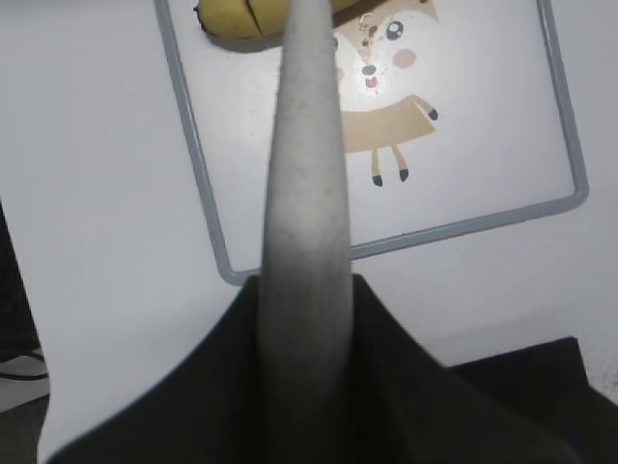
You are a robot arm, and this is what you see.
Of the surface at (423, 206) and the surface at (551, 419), the surface at (551, 419) is higher.
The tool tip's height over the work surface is 168 mm.
